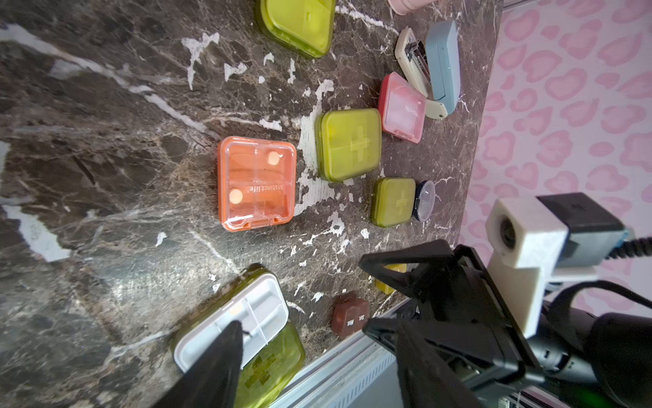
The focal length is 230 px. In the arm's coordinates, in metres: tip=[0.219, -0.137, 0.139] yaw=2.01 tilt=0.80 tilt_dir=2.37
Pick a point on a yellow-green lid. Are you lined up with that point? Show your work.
Yellow-green lid: pixel (347, 131)
Spot straight below the gripper: (209, 244)
Offset right in the picture ≈ 0.142 m
Offset up in the picture ≈ 0.088 m
Picture right, in the arm's axes = (cos(yaw), sin(yaw)) = (cos(2.01), sin(2.01)) = (-0.425, 0.905)
Picture up, in the arm's axes = (-sin(yaw), cos(yaw)) = (-0.905, -0.425)
Move = offset right × picture right + offset up × picture up = 0.142 × (-0.425, 0.905) + 0.088 × (-0.905, -0.425) = (-0.140, 0.091) m
New position = tip + move = (0.219, -0.137) + (-0.140, 0.091) = (0.079, -0.046) m
Distance to move = √((-0.140)² + 0.091²) = 0.167 m
Lined up (within 0.02 m)? 0.167 ≥ 0.02, so no
